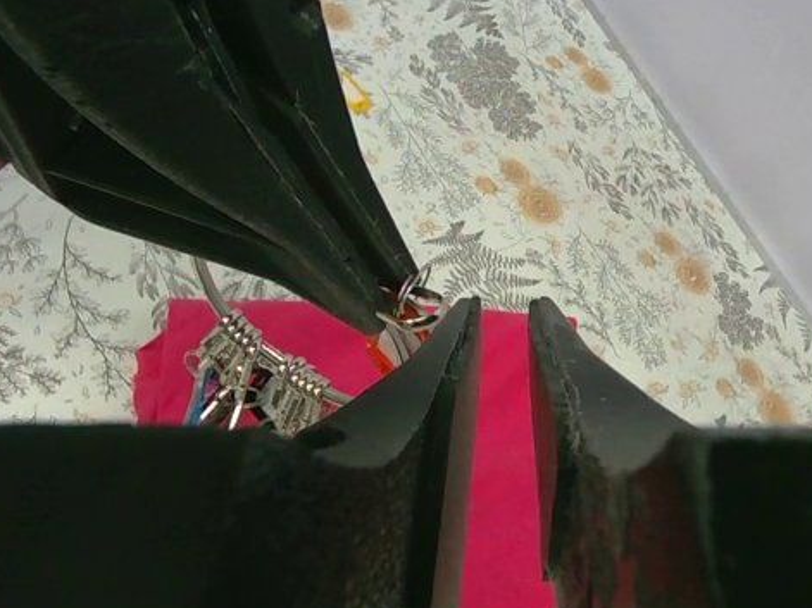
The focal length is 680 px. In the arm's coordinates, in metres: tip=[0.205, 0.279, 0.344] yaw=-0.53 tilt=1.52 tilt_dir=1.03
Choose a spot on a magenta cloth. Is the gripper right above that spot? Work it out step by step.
Magenta cloth: pixel (505, 589)
Going straight down, the gripper lands at: (300, 571)
Offset right in the image ~ 0.127 m
Offset up in the image ~ -0.003 m
Image right, in the arm's axes = (cos(yaw), sin(yaw)) = (cos(-0.53), sin(-0.53)) = (0.863, -0.506)
Image up, in the arm's axes = (-sin(yaw), cos(yaw)) = (0.506, 0.863)
Move = offset right * image right + offset up * image up = 0.127 * (0.863, -0.506) + (-0.003) * (0.506, 0.863) = (0.108, -0.067) m
Target = tip + move = (0.205, 0.279) + (0.108, -0.067) = (0.313, 0.212) m
Distance to move = sqrt(0.108**2 + (-0.067)**2) = 0.127 m
Lined up (within 0.02 m)? 0.127 >= 0.02, so no
